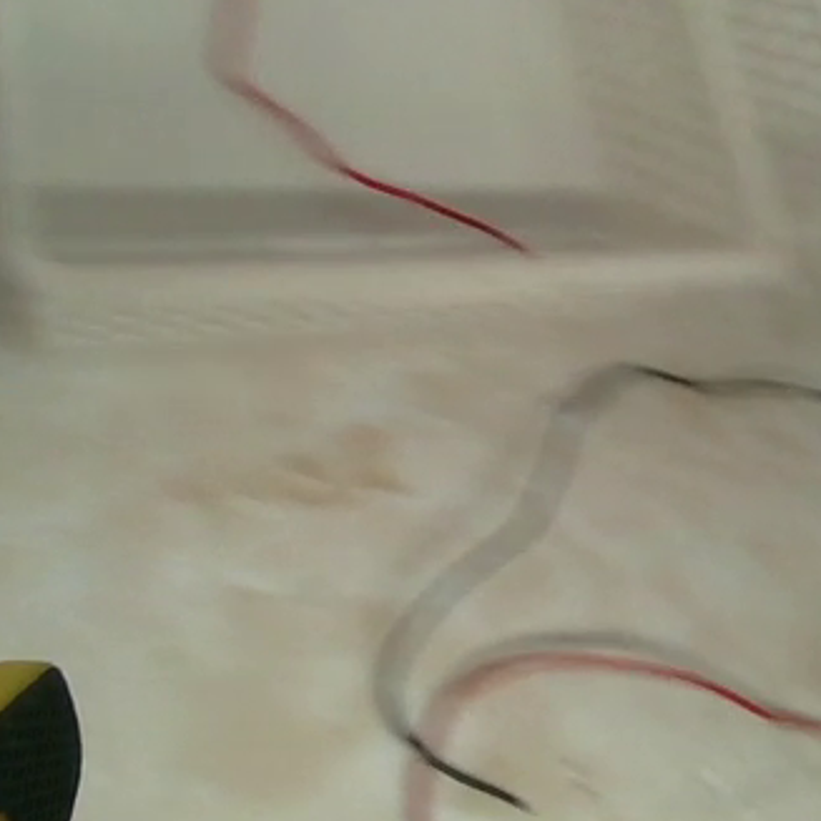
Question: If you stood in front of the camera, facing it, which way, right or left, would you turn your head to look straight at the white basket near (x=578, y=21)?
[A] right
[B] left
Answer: B

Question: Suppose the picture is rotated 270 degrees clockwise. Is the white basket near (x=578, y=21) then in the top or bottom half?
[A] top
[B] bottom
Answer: A

